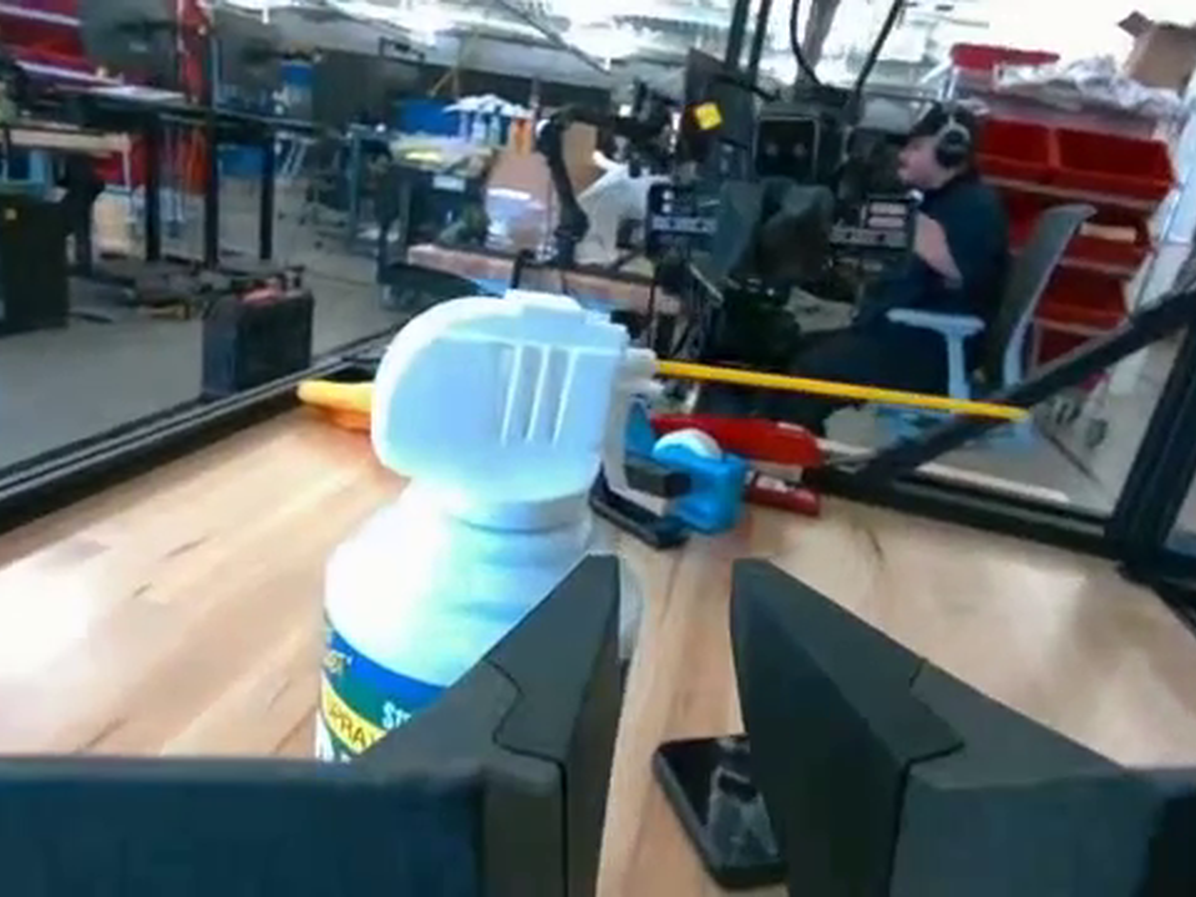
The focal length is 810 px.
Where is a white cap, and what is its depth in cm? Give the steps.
Pixel: (509, 377)
Edges: (379, 365), (621, 442)
Apparent size = √((621 - 379)² + (442 - 365)²) = 254 px
True size ≈ 4.9 cm
Distance from the camera = focal length × true size / apparent size = 810 × 4.9 / 254 = 15.6 cm
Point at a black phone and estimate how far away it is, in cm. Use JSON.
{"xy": [703, 763], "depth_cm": 35.8}
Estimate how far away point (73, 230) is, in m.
3.77
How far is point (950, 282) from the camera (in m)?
2.02
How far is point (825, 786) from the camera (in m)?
0.08
